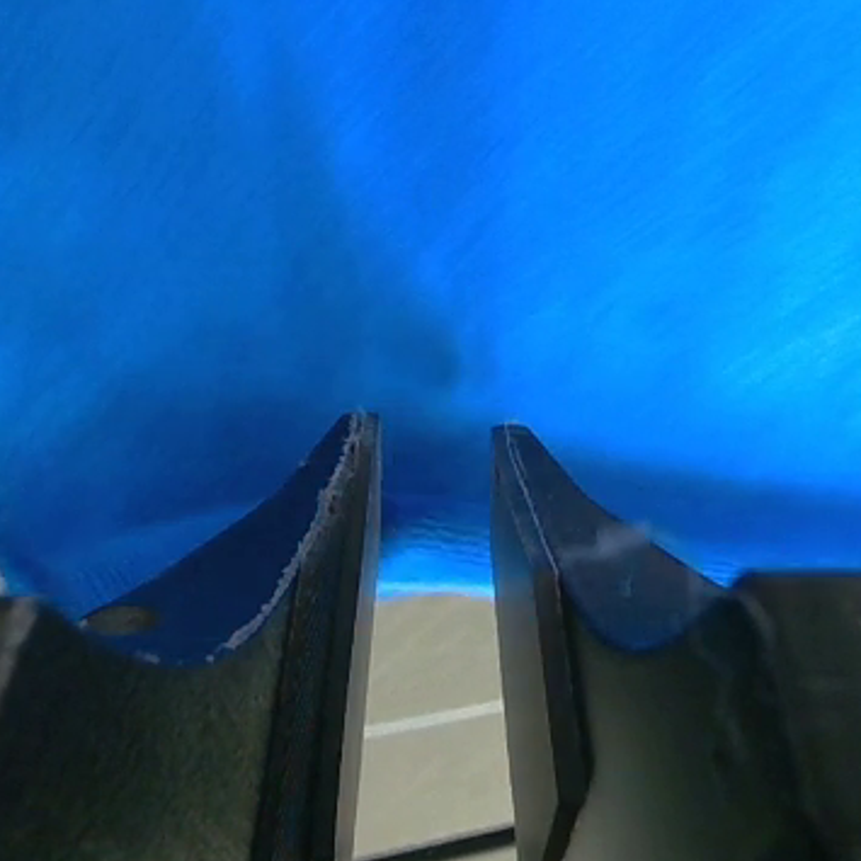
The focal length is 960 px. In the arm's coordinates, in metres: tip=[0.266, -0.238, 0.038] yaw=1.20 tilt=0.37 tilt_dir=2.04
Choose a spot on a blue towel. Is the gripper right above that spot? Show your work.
Blue towel: pixel (728, 117)
Spot straight below the gripper: (409, 389)
Gap right in the picture ≈ 0.049 m
Gap up in the picture ≈ 0.046 m
Picture right, in the arm's axes = (cos(yaw), sin(yaw)) = (cos(1.20), sin(1.20)) = (0.362, 0.932)
Picture up, in the arm's axes = (-sin(yaw), cos(yaw)) = (-0.932, 0.362)
Move = gap right × picture right + gap up × picture up = 0.049 × (0.362, 0.932) + 0.046 × (-0.932, 0.362) = (-0.025, 0.062) m
Goal = tip + move = (0.266, -0.238) + (-0.025, 0.062) = (0.241, -0.176) m
Length of the move = √((-0.025)² + 0.062²) = 0.067 m
Lined up (within 0.02 m)? 0.067 ≥ 0.02, so no
